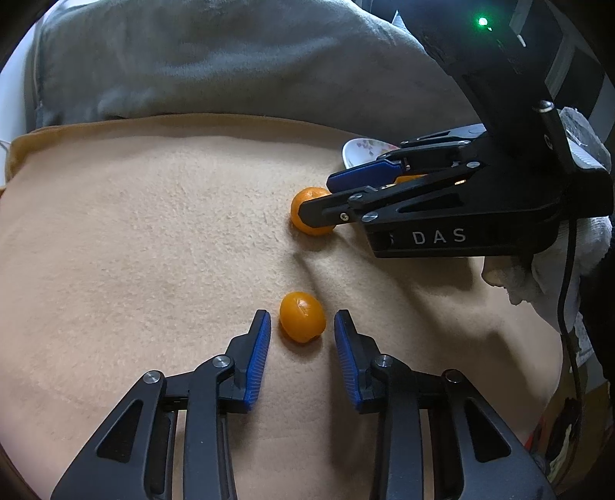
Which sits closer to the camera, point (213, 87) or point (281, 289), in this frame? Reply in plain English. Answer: I'd say point (281, 289).
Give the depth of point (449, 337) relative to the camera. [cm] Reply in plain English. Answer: Roughly 15.3 cm from the viewpoint.
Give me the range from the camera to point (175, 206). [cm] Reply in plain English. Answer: I'd estimate 15.6 cm.
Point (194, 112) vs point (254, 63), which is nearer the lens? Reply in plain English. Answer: Should be point (254, 63).
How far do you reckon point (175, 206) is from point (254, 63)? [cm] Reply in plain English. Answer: It comes to 16.4 cm.
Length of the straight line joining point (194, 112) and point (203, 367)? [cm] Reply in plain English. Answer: I get 25.7 cm.
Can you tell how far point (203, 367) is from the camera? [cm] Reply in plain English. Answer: Looks like 7.5 cm.
